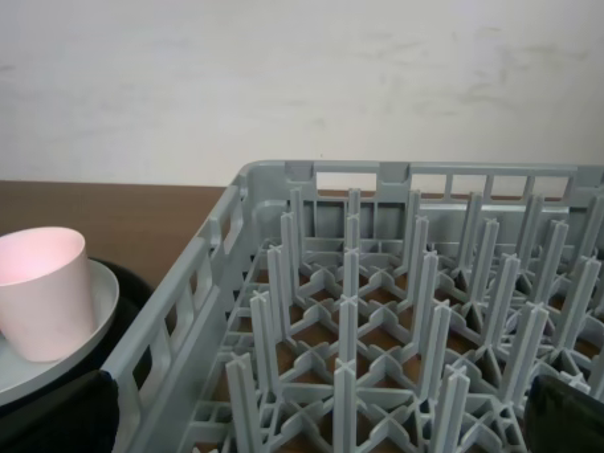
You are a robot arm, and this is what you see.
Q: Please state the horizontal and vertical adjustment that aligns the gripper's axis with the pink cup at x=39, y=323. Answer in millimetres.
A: left 199 millimetres, then down 110 millimetres
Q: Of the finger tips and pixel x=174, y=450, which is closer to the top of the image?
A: the finger tips
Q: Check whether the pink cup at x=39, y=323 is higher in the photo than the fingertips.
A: yes
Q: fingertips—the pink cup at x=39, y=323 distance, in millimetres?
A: approx. 288 millimetres
